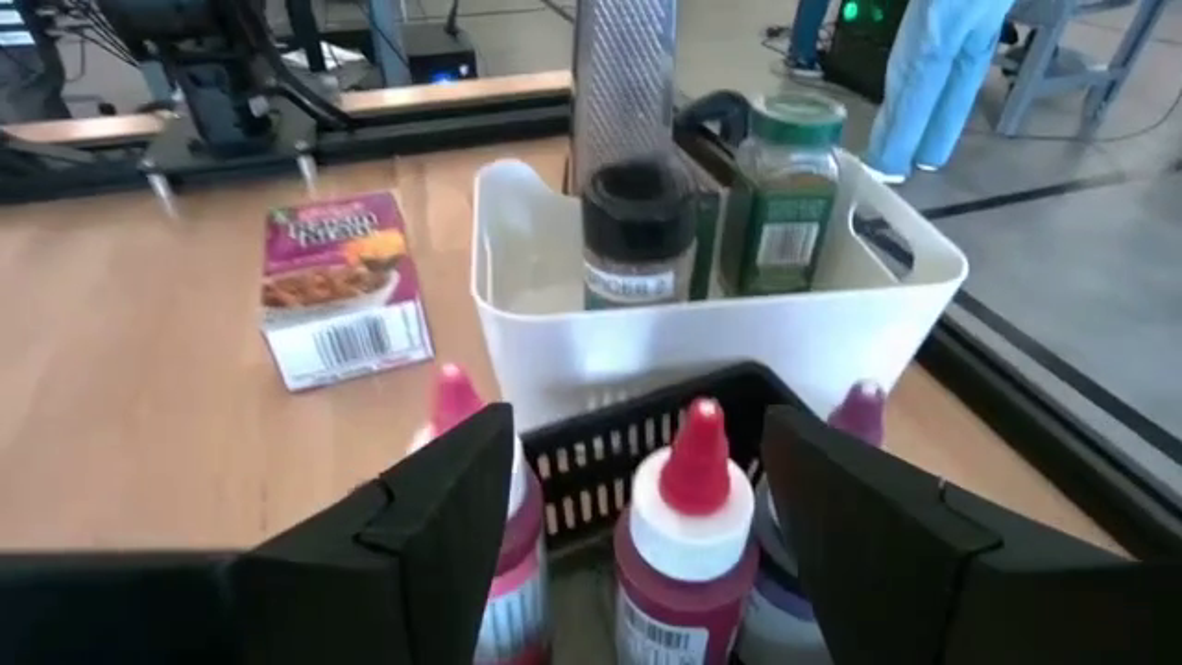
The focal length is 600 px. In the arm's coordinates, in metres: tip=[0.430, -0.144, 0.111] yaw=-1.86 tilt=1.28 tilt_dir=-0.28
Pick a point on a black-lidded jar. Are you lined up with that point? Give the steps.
Black-lidded jar: at (639, 233)
Where the gripper would land, going straight down: (638, 557)
Error right in the picture ≈ 0.007 m
Error up in the picture ≈ 0.116 m
Picture right, in the arm's axes = (cos(yaw), sin(yaw)) = (cos(-1.86), sin(-1.86)) = (-0.285, -0.958)
Picture up, in the arm's axes = (-sin(yaw), cos(yaw)) = (0.958, -0.285)
Move = error right * picture right + error up * picture up = 0.007 * (-0.285, -0.958) + 0.116 * (0.958, -0.285) = (0.109, -0.040) m
Goal = tip + move = (0.430, -0.144) + (0.109, -0.040) = (0.539, -0.184) m
Distance to move = sqrt(0.109^2 + (-0.040)^2) = 0.116 m
Lined up (within 0.02 m)? 0.116 >= 0.02, so no
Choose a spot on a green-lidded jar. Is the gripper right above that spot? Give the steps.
Green-lidded jar: at (791, 194)
Where the gripper would land, going straight down: (638, 557)
Error right in the picture ≈ 0.088 m
Error up in the picture ≈ 0.196 m
Picture right, in the arm's axes = (cos(yaw), sin(yaw)) = (cos(-1.86), sin(-1.86)) = (-0.285, -0.958)
Picture up, in the arm's axes = (-sin(yaw), cos(yaw)) = (0.958, -0.285)
Move = error right * picture right + error up * picture up = 0.088 * (-0.285, -0.958) + 0.196 * (0.958, -0.285) = (0.163, -0.140) m
Goal = tip + move = (0.430, -0.144) + (0.163, -0.140) = (0.593, -0.284) m
Distance to move = sqrt(0.163^2 + (-0.140)^2) = 0.215 m
Lined up (within 0.02 m)? 0.215 >= 0.02, so no
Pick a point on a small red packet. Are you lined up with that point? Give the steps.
Small red packet: at (340, 287)
Where the gripper would land, going straight down: (638, 557)
Error right in the picture ≈ -0.134 m
Error up in the picture ≈ 0.170 m
Picture right, in the arm's axes = (cos(yaw), sin(yaw)) = (cos(-1.86), sin(-1.86)) = (-0.285, -0.958)
Picture up, in the arm's axes = (-sin(yaw), cos(yaw)) = (0.958, -0.285)
Move = error right * picture right + error up * picture up = -0.134 * (-0.285, -0.958) + 0.170 * (0.958, -0.285) = (0.201, 0.080) m
Goal = tip + move = (0.430, -0.144) + (0.201, 0.080) = (0.631, -0.064) m
Distance to move = sqrt(0.201^2 + 0.080^2) = 0.216 m
Lined up (within 0.02 m)? 0.216 >= 0.02, so no
